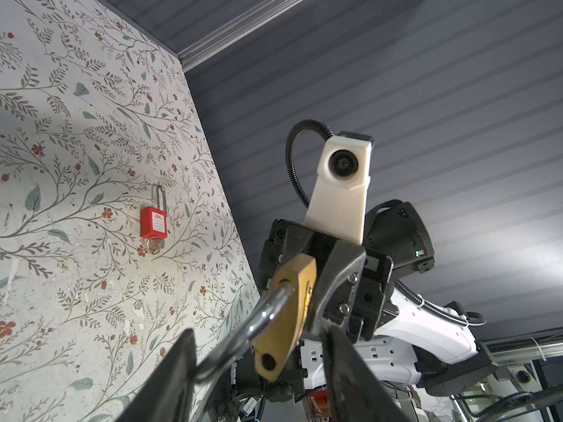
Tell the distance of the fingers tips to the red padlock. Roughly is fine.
366 millimeters
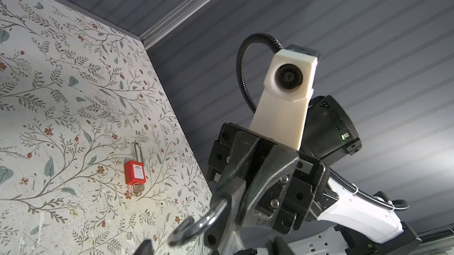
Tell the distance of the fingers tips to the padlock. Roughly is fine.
407 millimeters
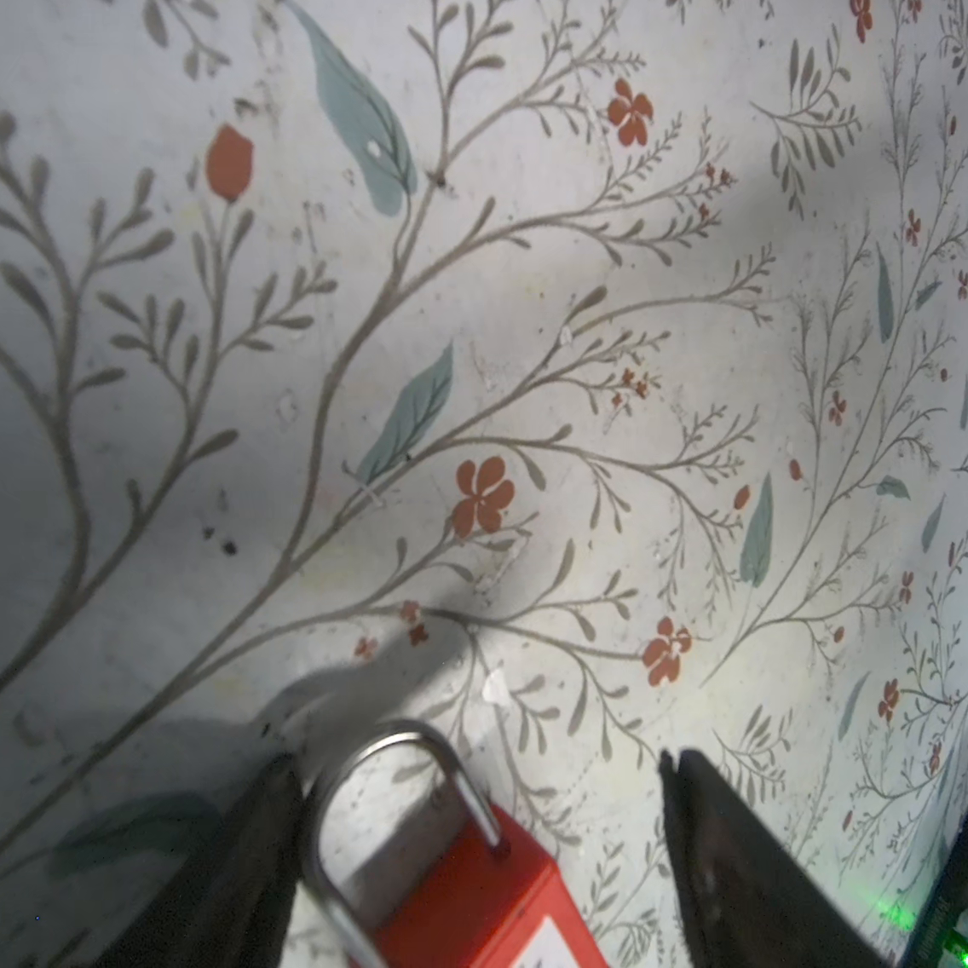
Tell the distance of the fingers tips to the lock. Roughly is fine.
27 millimeters
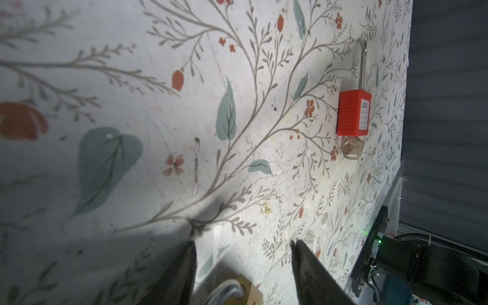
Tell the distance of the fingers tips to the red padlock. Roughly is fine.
176 millimeters
